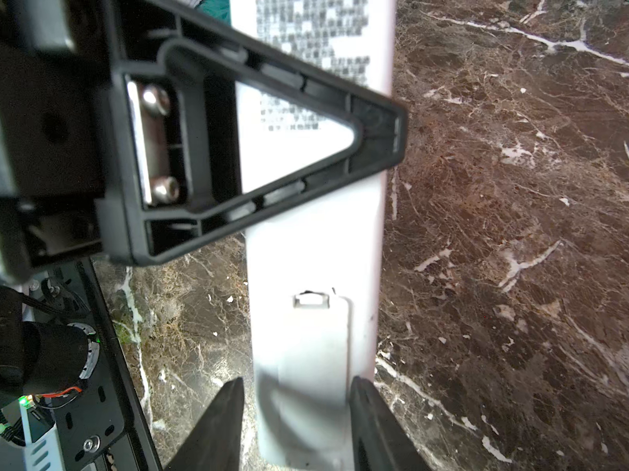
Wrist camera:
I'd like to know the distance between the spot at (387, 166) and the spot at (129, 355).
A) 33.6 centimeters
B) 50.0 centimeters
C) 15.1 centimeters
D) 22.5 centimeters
A) 33.6 centimeters

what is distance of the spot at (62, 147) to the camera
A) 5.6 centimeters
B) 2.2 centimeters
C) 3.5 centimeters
A) 5.6 centimeters

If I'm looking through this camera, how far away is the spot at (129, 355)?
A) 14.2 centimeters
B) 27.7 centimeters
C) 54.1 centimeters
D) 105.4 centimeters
B) 27.7 centimeters

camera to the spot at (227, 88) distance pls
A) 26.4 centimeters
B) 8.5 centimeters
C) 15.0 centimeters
B) 8.5 centimeters

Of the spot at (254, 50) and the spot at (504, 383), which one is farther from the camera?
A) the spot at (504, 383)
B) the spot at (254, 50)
A) the spot at (504, 383)

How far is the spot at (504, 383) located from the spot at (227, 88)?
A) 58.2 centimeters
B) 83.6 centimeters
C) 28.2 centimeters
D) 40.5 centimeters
C) 28.2 centimeters

